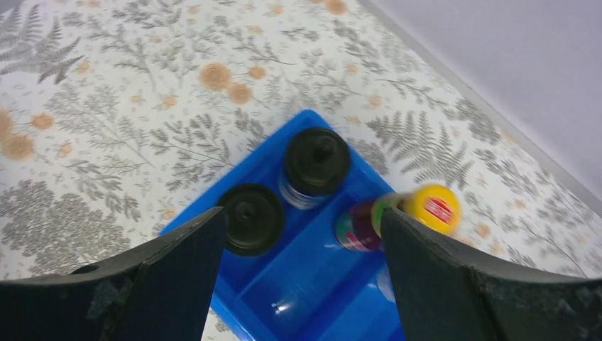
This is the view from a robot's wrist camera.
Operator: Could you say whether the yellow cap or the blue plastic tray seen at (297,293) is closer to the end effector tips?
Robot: The yellow cap.
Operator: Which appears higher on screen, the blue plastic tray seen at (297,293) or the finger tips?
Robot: The finger tips.
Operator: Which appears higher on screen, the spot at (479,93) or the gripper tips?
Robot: The spot at (479,93).
